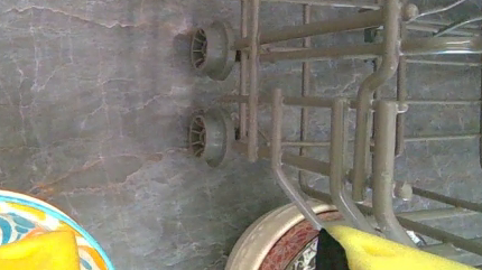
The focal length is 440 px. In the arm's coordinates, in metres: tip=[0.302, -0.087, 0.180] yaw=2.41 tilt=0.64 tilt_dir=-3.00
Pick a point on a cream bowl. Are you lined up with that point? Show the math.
Cream bowl: at (269, 267)
Going straight down, the gripper lands at: (69, 159)
Gap right in the picture ≈ 0.084 m
Gap up in the picture ≈ -0.051 m
Picture right, in the arm's axes = (cos(yaw), sin(yaw)) = (cos(2.41), sin(2.41)) = (-0.744, 0.668)
Picture up, in the arm's axes = (-sin(yaw), cos(yaw)) = (-0.668, -0.744)
Move = gap right * picture right + gap up * picture up = 0.084 * (-0.744, 0.668) + (-0.051) * (-0.668, -0.744) = (-0.028, 0.094) m
Goal = tip + move = (0.302, -0.087) + (-0.028, 0.094) = (0.274, 0.007) m
Length of the move = sqrt((-0.028)^2 + 0.094^2) = 0.098 m
Lined up (within 0.02 m)? 0.098 >= 0.02, so no
